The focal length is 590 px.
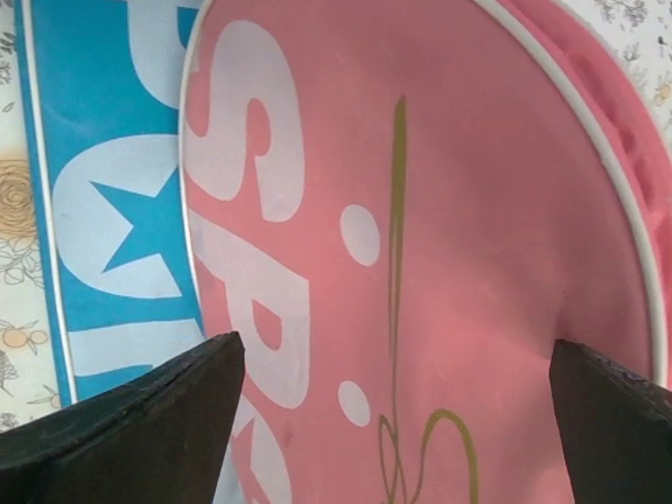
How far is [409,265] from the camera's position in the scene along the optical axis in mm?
173

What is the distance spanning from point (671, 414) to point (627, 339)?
0.134ft

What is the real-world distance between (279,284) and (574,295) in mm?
135

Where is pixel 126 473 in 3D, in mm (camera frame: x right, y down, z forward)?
(-31, 33, 91)

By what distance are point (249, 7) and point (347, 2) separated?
2.05 inches

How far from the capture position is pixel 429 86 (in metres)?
0.149

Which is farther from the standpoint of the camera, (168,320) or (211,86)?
(168,320)

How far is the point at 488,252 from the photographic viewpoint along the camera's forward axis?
0.149m

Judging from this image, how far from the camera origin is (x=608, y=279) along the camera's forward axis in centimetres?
12.4

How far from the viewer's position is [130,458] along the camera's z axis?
0.092 m

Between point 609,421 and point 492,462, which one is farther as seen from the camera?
point 492,462

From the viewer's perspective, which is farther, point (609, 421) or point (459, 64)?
point (459, 64)

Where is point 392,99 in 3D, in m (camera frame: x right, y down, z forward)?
(0.016, -0.041, 0.161)

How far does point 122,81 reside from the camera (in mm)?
284

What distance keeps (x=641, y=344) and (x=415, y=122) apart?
7.9cm

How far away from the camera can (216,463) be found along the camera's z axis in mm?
132

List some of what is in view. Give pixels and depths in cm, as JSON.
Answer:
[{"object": "pink cover", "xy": [437, 287], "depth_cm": 16.6}]

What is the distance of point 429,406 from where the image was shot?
181mm
